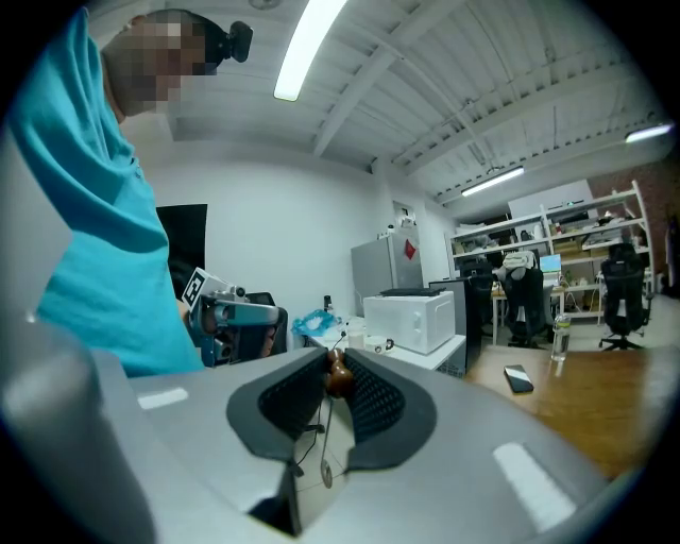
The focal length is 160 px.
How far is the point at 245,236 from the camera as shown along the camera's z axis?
1.461m

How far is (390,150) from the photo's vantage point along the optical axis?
84.06 inches

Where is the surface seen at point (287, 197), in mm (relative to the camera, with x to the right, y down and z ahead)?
(-604, -834, 1712)

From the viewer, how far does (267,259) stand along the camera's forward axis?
153.7 centimetres

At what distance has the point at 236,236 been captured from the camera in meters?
1.419

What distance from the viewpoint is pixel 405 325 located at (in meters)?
0.819

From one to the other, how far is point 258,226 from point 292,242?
394 millimetres

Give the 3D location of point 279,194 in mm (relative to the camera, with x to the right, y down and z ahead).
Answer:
(-682, -849, 1674)

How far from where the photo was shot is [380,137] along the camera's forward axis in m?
1.908

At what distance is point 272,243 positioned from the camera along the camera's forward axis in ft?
5.176

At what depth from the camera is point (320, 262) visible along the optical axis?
179.2cm

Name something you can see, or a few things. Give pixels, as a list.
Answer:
- thin metal spoon [338,379]

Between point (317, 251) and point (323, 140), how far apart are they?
143.4cm
